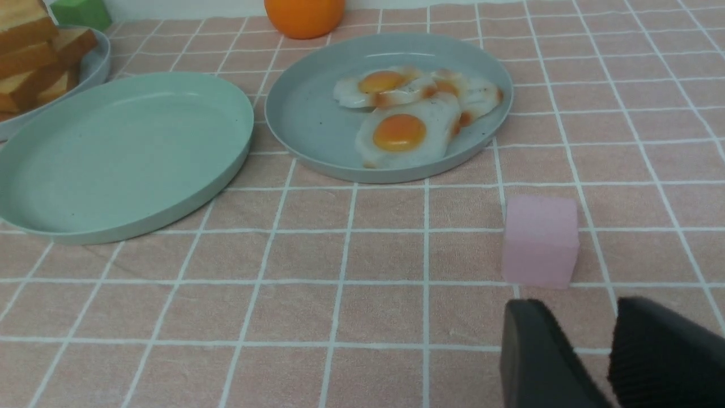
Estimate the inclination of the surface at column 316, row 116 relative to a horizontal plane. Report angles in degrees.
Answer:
3 deg
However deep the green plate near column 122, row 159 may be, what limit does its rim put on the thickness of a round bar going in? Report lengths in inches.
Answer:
7.1 inches
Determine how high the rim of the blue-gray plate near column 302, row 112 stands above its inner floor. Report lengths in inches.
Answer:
0.7 inches
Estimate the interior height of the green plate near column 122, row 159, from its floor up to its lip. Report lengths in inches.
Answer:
0.6 inches
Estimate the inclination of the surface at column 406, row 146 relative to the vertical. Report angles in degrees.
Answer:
75 deg
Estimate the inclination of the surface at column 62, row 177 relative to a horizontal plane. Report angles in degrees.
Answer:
1 deg
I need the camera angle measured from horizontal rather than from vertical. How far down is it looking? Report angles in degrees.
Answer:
44 deg
